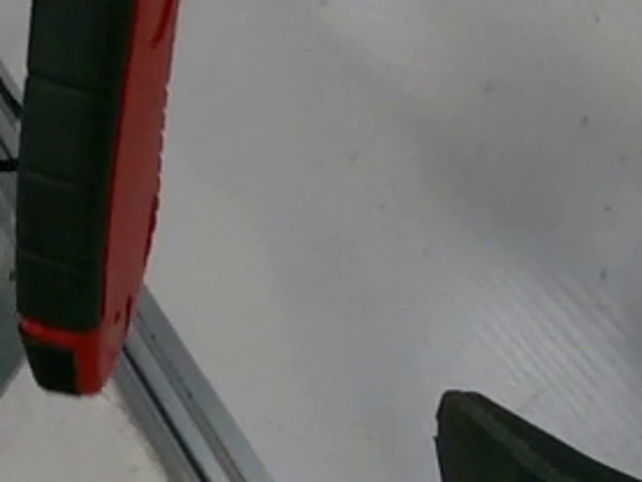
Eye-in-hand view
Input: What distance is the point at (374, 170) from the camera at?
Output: The camera is 343 mm from the point at (374, 170).
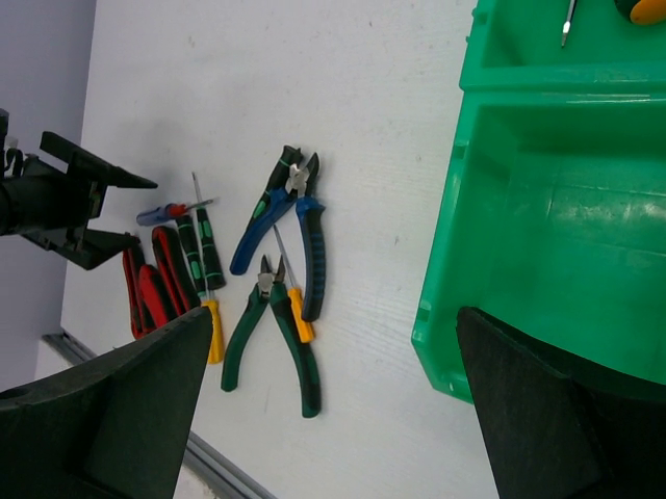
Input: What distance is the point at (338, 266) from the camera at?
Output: The camera is 352 mm from the point at (338, 266).
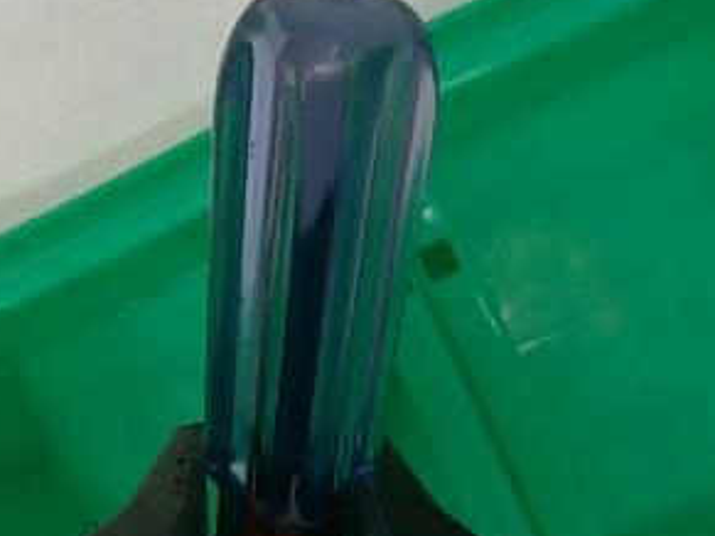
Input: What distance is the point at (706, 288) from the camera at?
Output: The camera is 257 mm from the point at (706, 288).
